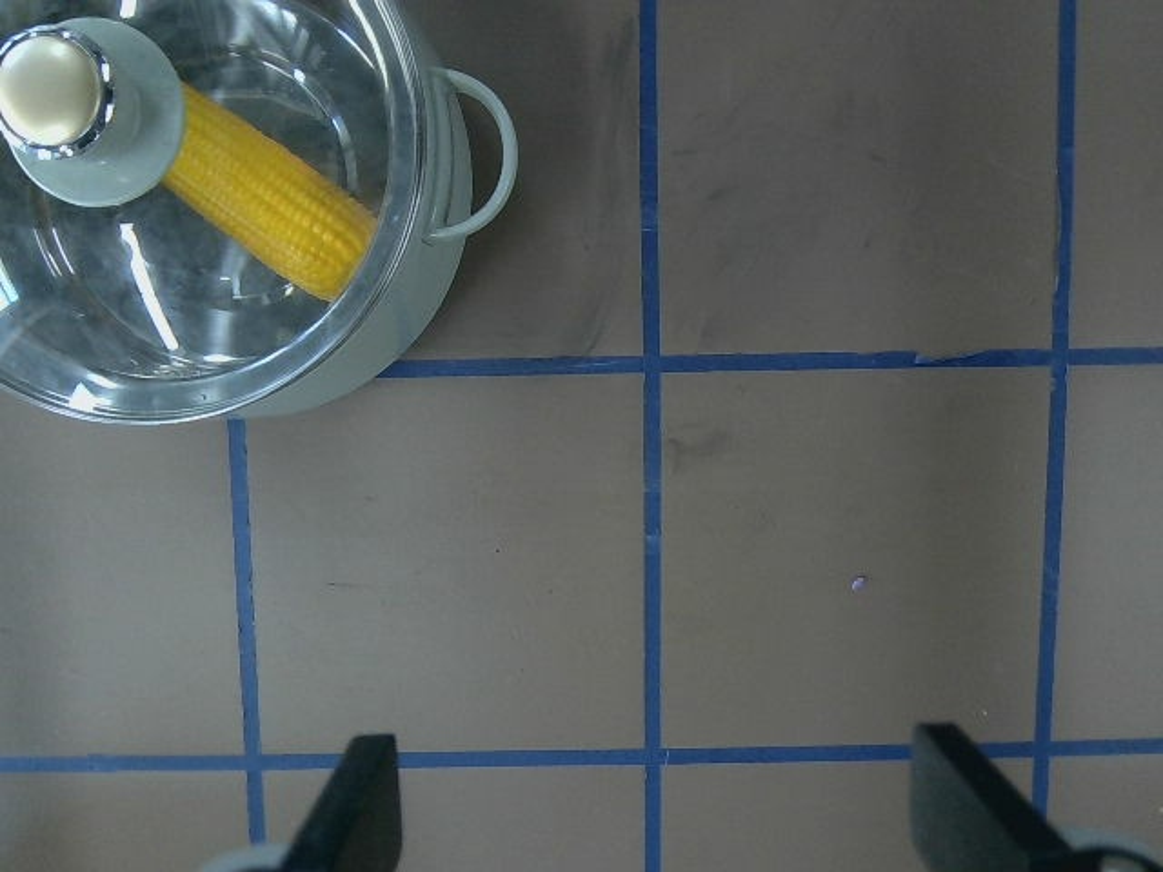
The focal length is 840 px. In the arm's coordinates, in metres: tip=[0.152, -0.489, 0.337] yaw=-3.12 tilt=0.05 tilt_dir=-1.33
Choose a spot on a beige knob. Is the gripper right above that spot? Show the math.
Beige knob: pixel (49, 80)
Going straight down, the gripper lands at: (615, 509)
Offset right in the picture ≈ -0.193 m
Offset up in the picture ≈ 0.177 m
Picture right, in the arm's axes = (cos(yaw), sin(yaw)) = (cos(-3.12), sin(-3.12)) = (-1.000, -0.022)
Picture up, in the arm's axes = (-sin(yaw), cos(yaw)) = (0.022, -1.000)
Move = offset right * picture right + offset up * picture up = -0.193 * (-1.000, -0.022) + 0.177 * (0.022, -1.000) = (0.197, -0.173) m
Goal = tip + move = (0.152, -0.489) + (0.197, -0.173) = (0.349, -0.662) m
Distance to move = sqrt(0.197^2 + (-0.173)^2) = 0.262 m
Lined up (within 0.02 m)? 0.262 >= 0.02, so no
